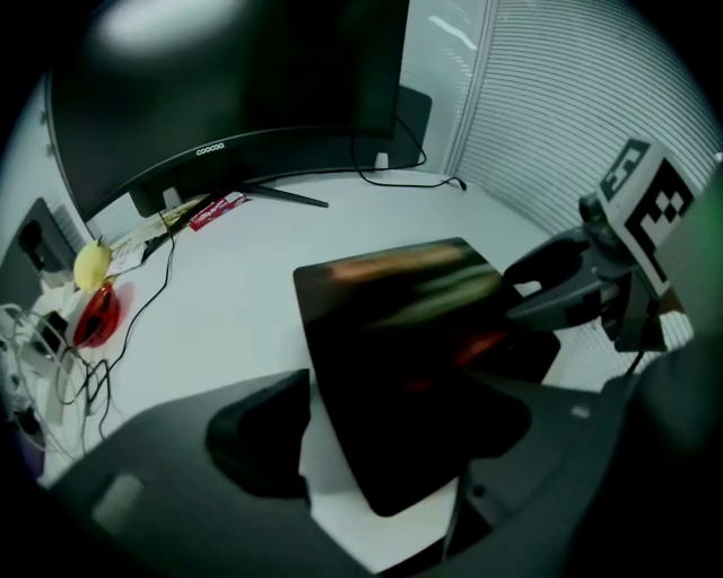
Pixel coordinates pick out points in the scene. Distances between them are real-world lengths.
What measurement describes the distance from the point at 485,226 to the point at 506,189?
33.2 cm

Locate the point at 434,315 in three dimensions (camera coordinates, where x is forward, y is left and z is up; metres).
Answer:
(0.143, -0.061, -0.024)

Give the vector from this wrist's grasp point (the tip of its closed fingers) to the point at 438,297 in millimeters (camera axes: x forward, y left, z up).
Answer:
(47, -63, 44)

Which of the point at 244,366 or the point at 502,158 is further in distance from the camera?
the point at 502,158

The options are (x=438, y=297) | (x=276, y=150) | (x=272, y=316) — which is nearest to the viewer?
(x=272, y=316)

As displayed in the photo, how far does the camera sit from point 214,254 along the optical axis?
0.527ft

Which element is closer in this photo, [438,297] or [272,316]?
[272,316]

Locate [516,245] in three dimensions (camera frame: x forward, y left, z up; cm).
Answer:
(26.8, -30.2, 8.5)

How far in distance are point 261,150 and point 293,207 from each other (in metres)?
0.186

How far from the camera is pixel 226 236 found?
183 millimetres

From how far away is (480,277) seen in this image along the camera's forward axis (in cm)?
18.3

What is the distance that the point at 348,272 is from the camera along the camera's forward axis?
0.167 metres

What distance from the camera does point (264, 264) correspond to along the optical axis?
0.162 m

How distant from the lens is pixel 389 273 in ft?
0.560

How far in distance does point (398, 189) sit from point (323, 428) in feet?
1.364

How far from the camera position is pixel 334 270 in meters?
0.167

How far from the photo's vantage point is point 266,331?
0.119m

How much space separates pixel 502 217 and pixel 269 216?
51.7 cm

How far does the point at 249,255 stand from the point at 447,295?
0.216 metres

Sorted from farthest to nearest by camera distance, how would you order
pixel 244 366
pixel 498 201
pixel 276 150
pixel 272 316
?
pixel 498 201, pixel 276 150, pixel 272 316, pixel 244 366

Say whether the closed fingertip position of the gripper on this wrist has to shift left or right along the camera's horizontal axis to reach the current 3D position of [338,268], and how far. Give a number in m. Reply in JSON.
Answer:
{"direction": "left", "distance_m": 0.035}

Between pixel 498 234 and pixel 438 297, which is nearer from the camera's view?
pixel 438 297

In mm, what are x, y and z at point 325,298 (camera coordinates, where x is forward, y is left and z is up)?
(145, 34, -9)

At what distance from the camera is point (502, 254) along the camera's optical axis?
236 millimetres

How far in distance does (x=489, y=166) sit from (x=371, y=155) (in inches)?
16.74

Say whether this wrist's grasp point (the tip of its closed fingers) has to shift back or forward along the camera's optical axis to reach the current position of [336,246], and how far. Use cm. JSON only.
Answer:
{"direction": "forward", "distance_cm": 8.2}

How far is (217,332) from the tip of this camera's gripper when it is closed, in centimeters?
12.8
